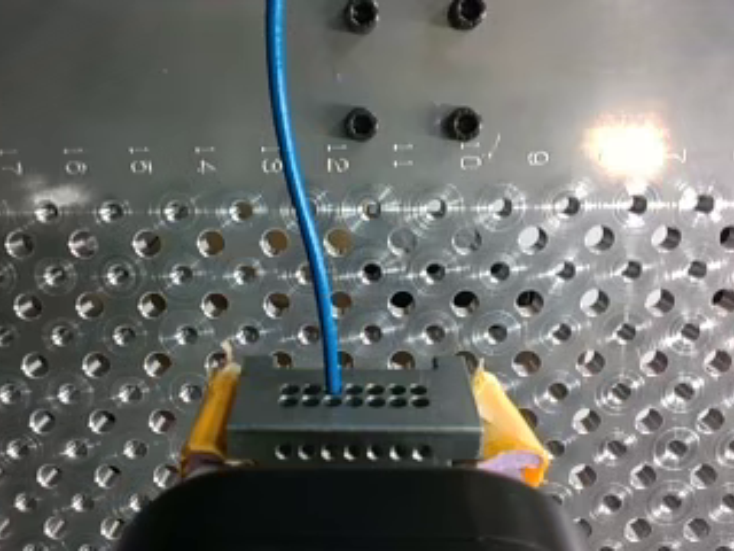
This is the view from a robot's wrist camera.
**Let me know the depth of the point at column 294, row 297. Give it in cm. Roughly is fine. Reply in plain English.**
The camera sees the point at column 294, row 297 at a depth of 22 centimeters.

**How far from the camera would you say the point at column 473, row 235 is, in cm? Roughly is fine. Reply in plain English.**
Seen from the camera, the point at column 473, row 235 lies at a depth of 22 centimeters.

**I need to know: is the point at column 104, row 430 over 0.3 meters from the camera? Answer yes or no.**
No.

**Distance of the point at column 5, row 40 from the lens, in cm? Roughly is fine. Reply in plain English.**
In camera coordinates, the point at column 5, row 40 has a depth of 20 centimeters.

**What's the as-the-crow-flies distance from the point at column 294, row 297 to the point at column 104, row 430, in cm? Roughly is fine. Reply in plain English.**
From the point at column 294, row 297 to the point at column 104, row 430 it is 8 centimeters.

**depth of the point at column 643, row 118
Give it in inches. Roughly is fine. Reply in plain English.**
Seen from the camera, the point at column 643, row 118 lies at a depth of 8 inches.

